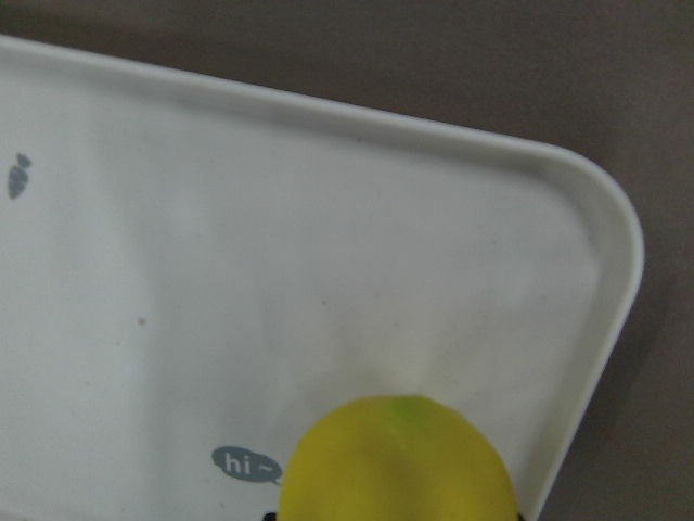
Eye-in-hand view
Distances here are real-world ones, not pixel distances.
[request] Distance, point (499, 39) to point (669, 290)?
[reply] Approx. 8.7cm.
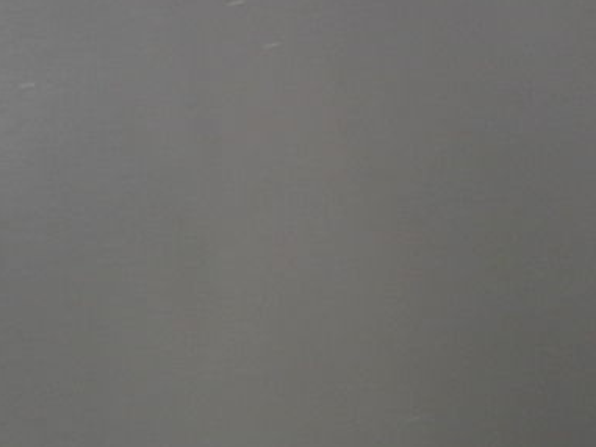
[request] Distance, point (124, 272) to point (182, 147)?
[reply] Approx. 6.7cm.
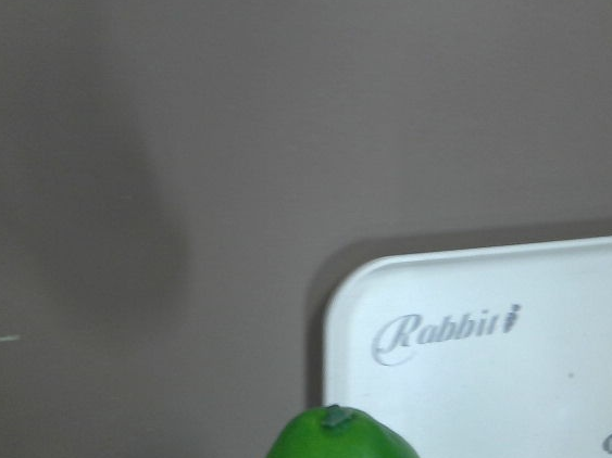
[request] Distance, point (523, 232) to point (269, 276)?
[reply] Approx. 14.3cm.
